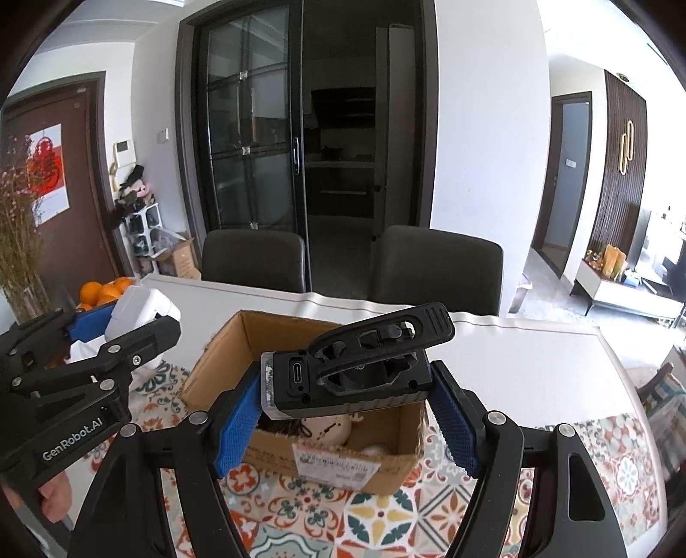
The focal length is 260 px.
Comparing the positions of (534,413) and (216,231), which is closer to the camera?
(534,413)

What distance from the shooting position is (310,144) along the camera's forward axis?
302.4cm

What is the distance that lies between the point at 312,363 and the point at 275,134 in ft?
5.230

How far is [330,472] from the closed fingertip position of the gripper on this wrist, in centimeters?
17.2

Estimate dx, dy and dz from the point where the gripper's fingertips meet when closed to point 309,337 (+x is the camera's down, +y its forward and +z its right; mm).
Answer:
(15, 197, -48)

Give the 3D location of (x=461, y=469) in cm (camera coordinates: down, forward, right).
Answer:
(24.0, 28.2, 15.9)

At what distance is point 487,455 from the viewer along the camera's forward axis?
0.056 m

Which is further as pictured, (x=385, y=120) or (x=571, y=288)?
(x=571, y=288)

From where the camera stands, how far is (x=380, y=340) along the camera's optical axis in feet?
0.271

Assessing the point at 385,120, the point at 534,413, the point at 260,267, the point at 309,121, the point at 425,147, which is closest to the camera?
the point at 534,413

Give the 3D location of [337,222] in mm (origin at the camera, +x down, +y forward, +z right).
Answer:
(-940, 3319, -123)

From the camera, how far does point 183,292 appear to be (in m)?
0.663

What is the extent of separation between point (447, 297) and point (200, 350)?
648 mm

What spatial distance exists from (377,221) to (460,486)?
1545 millimetres

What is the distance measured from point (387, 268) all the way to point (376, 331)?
0.689m

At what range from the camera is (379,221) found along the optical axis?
5.313ft

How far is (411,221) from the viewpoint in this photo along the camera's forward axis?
1505 millimetres

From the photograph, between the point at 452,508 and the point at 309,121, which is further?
the point at 309,121

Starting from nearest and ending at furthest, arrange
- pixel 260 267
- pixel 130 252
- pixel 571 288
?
pixel 260 267, pixel 130 252, pixel 571 288

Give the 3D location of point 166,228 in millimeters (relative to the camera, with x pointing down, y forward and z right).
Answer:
(-518, 1665, -1397)

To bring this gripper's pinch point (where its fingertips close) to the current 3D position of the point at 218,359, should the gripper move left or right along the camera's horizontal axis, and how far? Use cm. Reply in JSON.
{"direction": "left", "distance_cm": 15.8}

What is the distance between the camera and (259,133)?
130.9 cm

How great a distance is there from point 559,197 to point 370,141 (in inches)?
102.83

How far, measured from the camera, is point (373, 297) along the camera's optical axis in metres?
0.797

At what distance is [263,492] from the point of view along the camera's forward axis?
0.858 ft

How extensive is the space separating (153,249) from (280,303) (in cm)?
164.4

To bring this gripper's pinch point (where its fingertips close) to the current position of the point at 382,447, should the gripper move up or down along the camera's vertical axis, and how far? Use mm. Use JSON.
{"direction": "down", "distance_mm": 147}
